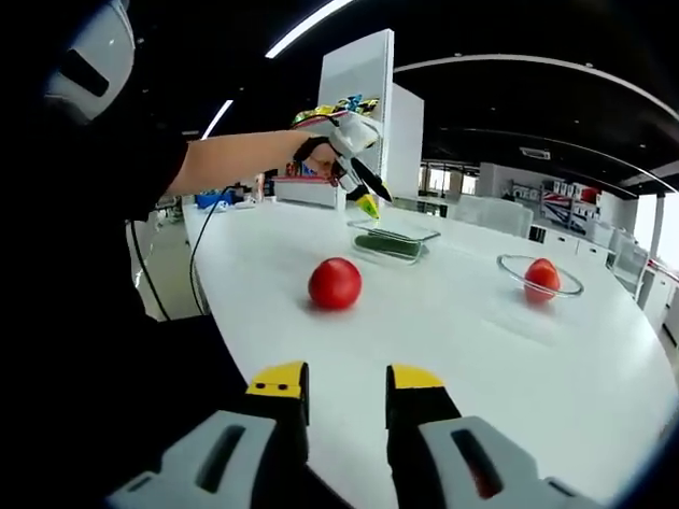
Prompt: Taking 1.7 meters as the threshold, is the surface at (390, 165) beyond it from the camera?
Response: Yes

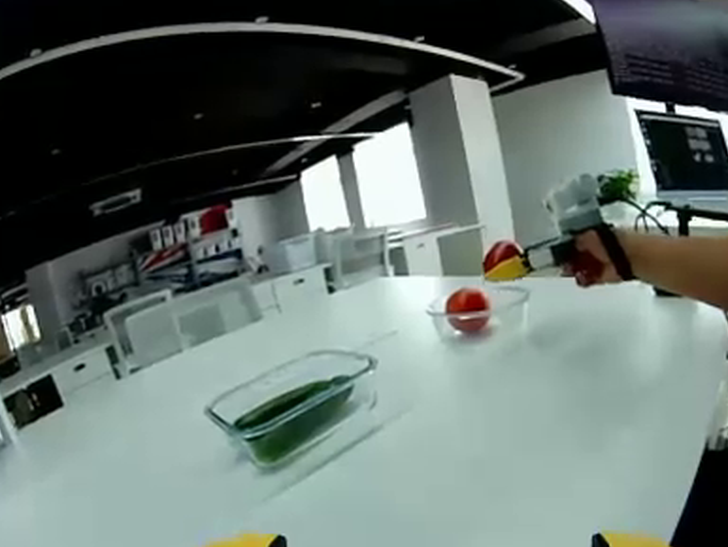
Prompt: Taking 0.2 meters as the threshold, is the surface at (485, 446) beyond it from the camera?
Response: Yes

